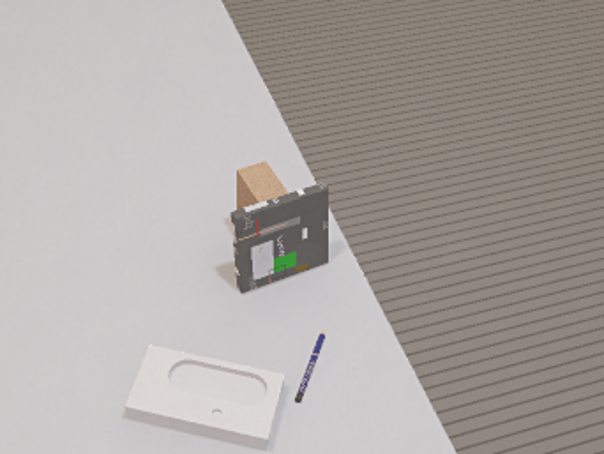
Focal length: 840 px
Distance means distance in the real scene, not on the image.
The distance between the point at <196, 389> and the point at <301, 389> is 12.1 centimetres.
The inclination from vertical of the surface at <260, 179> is 90°.
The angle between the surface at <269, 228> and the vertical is 10°.
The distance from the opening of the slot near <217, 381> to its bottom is 1.0 centimetres.
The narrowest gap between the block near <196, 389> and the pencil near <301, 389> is 1.6 centimetres.
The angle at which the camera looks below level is 46°.
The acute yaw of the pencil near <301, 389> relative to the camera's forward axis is 13°.
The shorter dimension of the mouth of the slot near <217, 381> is 4.3 centimetres.
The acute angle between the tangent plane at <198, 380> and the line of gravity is 90°.
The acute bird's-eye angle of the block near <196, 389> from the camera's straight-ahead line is 82°.
